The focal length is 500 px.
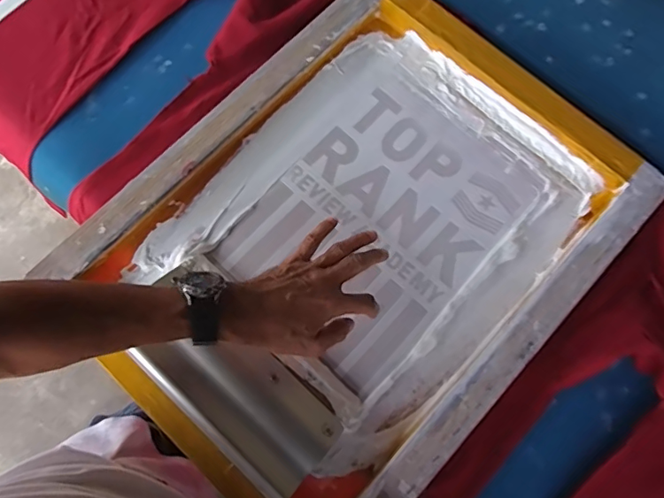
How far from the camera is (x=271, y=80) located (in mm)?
621

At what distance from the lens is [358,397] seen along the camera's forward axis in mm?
553

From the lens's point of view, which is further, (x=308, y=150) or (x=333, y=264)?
(x=308, y=150)

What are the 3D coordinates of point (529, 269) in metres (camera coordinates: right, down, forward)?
(0.229, 0.025, 0.621)

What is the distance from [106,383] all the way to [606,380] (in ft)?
4.121

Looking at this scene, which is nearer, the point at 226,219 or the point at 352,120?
the point at 226,219

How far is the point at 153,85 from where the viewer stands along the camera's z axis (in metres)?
0.637

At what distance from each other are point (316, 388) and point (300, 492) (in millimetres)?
107

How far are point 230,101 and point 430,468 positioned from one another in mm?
472

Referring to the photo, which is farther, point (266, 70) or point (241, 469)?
point (266, 70)

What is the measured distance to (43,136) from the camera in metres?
0.594

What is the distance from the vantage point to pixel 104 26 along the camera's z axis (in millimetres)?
647

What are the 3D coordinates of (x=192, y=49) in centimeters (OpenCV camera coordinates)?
(-19.0, -27.0, 65.7)

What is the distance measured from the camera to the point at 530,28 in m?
0.731

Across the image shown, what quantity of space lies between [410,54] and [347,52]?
0.085 meters

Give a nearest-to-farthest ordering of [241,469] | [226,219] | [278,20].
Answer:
[241,469], [226,219], [278,20]

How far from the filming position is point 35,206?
146.0 centimetres

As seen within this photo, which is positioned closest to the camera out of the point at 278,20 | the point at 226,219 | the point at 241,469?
the point at 241,469

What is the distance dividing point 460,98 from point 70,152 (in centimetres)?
51.4

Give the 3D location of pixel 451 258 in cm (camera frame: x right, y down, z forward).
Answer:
(13.9, 1.2, 61.5)

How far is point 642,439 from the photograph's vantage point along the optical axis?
1.870 ft

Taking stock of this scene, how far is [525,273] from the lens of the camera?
2.030 feet

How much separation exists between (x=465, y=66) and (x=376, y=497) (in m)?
0.531
